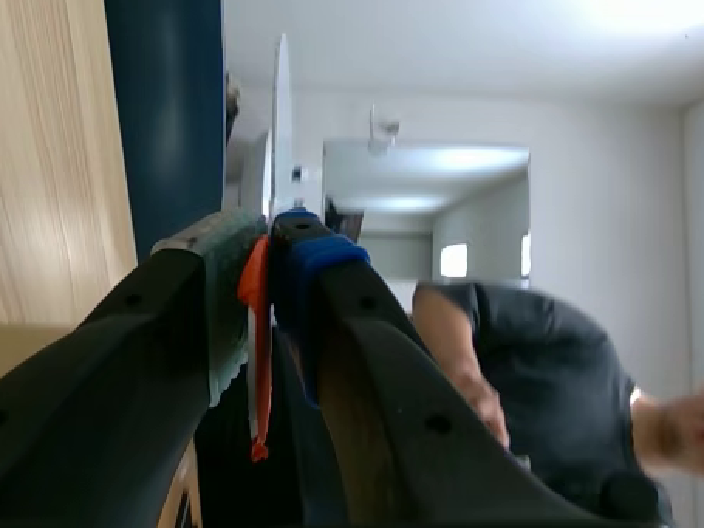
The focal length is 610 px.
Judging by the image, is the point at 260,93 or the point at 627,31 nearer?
the point at 627,31

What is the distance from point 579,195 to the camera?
8.907ft

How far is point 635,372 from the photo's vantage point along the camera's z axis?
2.713m

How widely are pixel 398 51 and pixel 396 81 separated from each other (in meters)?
0.283

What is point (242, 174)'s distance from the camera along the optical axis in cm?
257.7

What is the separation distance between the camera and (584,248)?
2.714 m

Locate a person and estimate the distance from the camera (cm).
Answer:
[550, 384], 104.0 cm

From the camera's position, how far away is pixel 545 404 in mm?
1035

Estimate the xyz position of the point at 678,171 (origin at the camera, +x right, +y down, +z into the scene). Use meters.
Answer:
(1.459, -0.417, 2.725)

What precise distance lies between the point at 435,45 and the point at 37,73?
6.598 ft

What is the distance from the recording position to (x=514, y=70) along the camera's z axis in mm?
2383

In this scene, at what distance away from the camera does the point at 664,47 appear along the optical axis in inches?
83.62

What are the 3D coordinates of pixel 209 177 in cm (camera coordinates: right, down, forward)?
(-14.4, -8.8, 60.5)

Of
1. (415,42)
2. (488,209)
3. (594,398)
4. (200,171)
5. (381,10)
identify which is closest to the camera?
(200,171)

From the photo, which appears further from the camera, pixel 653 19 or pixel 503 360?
pixel 653 19

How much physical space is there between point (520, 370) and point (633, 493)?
24.1 centimetres

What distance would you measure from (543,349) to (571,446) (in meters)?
0.162

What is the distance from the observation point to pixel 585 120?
2714 millimetres
